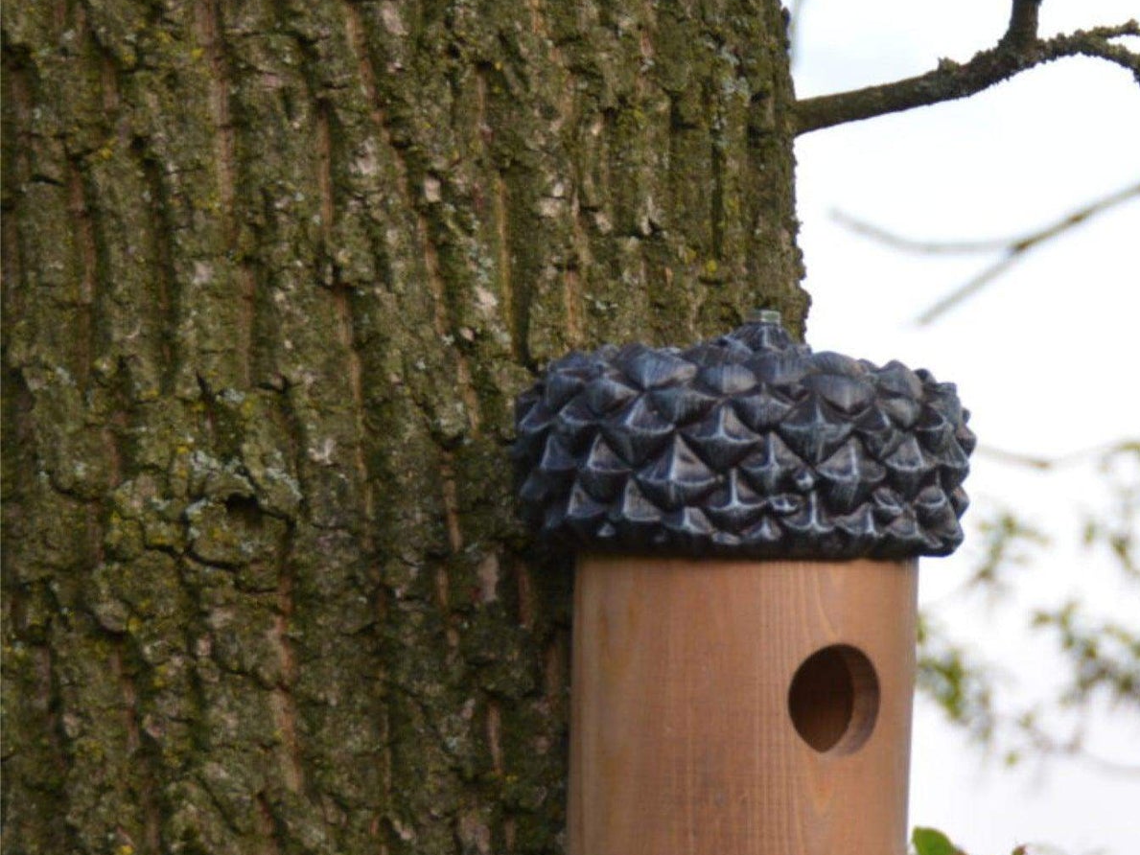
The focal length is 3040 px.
### What distance separates the circular entrance hole from the camera?
about 100.5 centimetres

### Measure how far the acorn shaped birdhouse seen at [737, 703] and the circular entrance hole seen at [834, 699] are from each other.
about 8.2 centimetres

### how about the spot at [536, 14], is it farther than 200 centimetres from the camera
Return a boolean.
false

### I'd like the distance from the camera to the acorn shaped birdhouse.
about 92.8 centimetres

### Please report the distance between the lens and the spot at [477, 768].
about 97.3 centimetres

### At what distance from the camera does the spot at [721, 574] appear?
about 93.2 centimetres

